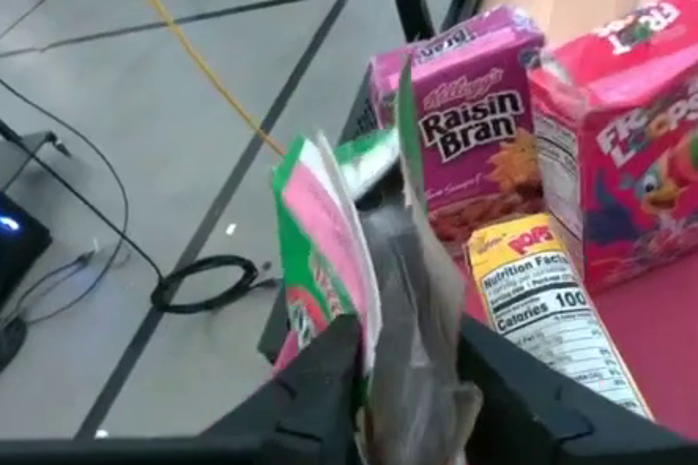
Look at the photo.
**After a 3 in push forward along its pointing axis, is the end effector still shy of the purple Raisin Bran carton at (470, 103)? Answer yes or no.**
Yes

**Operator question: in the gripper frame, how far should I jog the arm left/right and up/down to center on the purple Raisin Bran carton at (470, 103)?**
You'd move 1.6 in to the right and 1.4 in up.

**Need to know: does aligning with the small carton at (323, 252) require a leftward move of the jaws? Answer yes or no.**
Yes

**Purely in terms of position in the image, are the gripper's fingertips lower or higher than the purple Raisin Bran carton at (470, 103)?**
The gripper's fingertips are lower in the image.

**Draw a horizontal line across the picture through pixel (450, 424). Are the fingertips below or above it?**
The fingertips appear above pixel (450, 424) in the picture.

